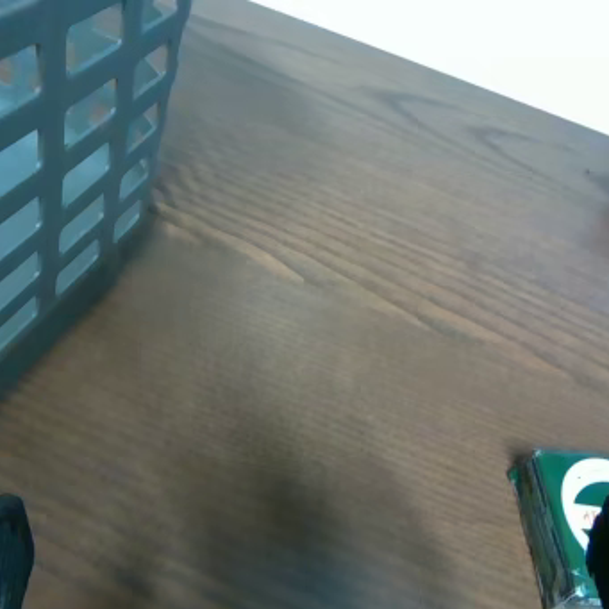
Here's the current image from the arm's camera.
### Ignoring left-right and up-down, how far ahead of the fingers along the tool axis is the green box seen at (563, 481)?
12.1cm

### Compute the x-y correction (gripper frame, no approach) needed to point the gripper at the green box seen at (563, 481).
right 10.9cm / down 9.7cm

